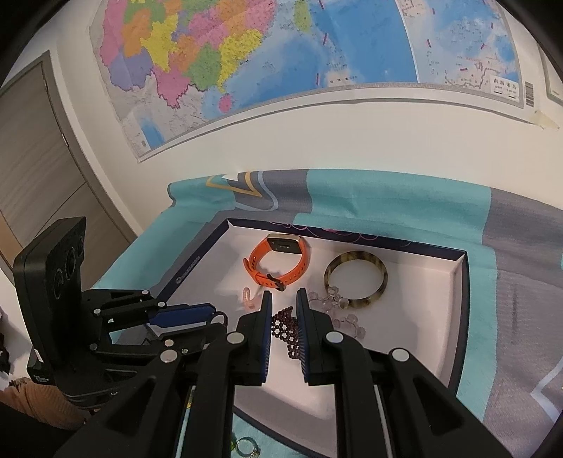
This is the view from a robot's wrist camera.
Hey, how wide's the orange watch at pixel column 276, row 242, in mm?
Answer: 67 millimeters
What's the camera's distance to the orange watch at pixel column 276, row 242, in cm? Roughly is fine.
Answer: 24 centimeters
